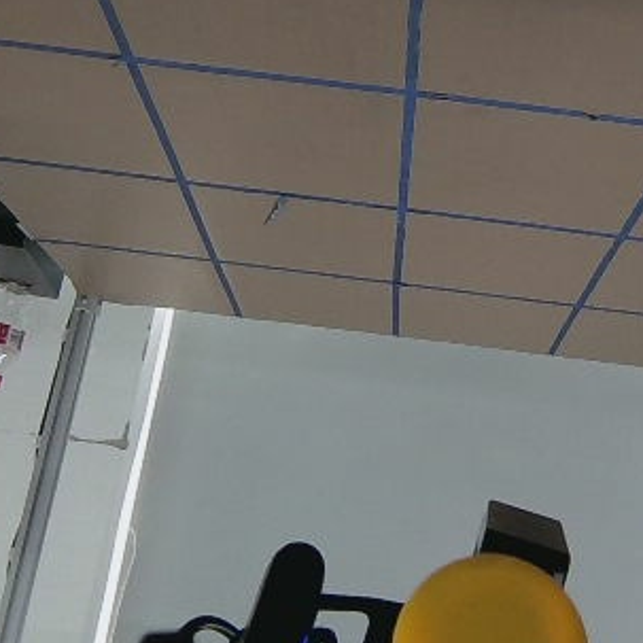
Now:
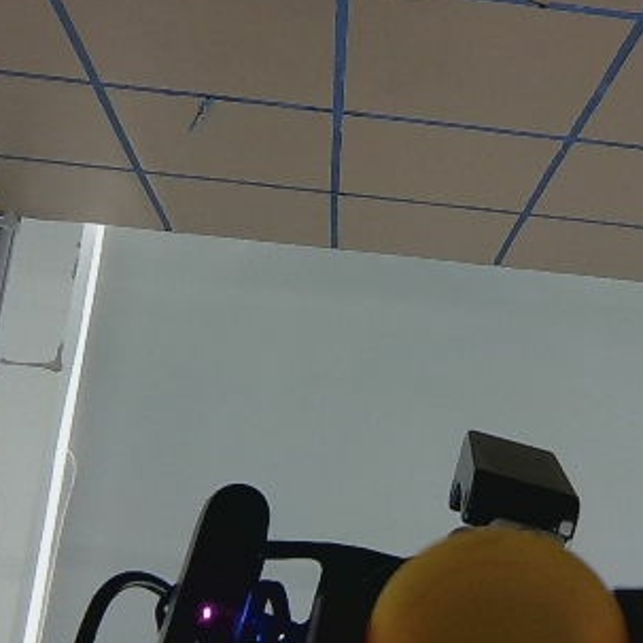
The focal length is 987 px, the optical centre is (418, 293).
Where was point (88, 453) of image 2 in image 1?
[149, 530]
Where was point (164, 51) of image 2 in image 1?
[245, 154]
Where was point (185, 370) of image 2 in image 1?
[246, 451]
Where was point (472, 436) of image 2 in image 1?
moved
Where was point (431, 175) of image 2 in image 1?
[489, 268]
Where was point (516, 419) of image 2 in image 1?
[571, 508]
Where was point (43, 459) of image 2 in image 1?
[106, 535]
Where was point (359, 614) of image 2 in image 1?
moved
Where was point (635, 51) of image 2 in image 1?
out of view
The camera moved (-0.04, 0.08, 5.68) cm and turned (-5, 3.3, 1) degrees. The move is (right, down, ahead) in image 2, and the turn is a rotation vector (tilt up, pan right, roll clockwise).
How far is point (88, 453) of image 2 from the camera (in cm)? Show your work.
In image 1: (149, 530)
Lens distortion: small
Without the rotation = (149, 530) rotated by (5, -3.3, -1) degrees = (96, 449)
Shift in x = 96 - 88 = 8 px, too small to triangulate
Depth by eye ≈ 240.6 cm
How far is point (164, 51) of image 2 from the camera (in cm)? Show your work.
In image 1: (245, 154)
Lens distortion: small
Without the rotation = (245, 154) rotated by (5, -3.3, -1) degrees = (179, 66)
Shift in x = 179 - 164 = 15 px
Pixels from centre = 179 - 418 = -239 px
Depth = (focal length × move right - pixels from centre × move ahead) / shift = (987 × (-0.04) - (-239) × 5.68) / 15 = (-39.48 - (-1357.52)) / 15 = 1318.04 / 15 = 87.9 cm
